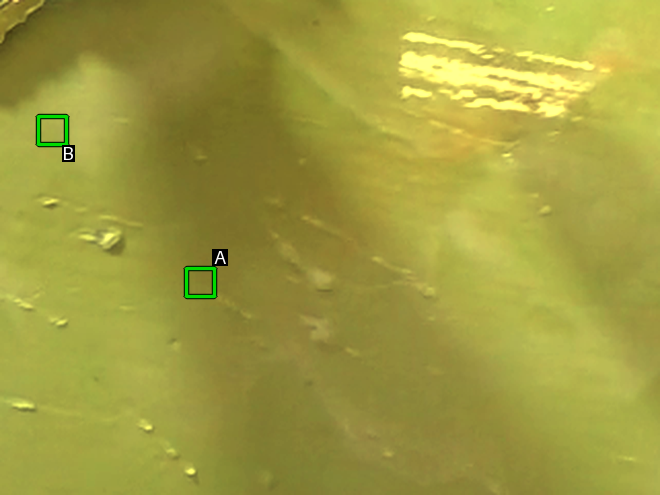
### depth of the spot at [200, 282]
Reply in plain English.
The estimated depth of the spot at [200, 282] from the camera is 9 centimetres.

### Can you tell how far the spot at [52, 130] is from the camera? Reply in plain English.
Along the camera's viewing axis, the spot at [52, 130] is 9 centimetres out.

